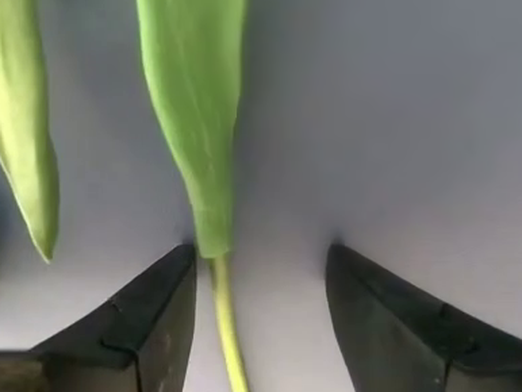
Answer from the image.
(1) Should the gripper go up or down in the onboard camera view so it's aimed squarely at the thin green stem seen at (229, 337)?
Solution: down
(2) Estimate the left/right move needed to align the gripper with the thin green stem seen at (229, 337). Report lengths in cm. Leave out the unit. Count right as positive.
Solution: -0.8
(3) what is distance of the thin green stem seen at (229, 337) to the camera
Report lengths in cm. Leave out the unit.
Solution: 11.5
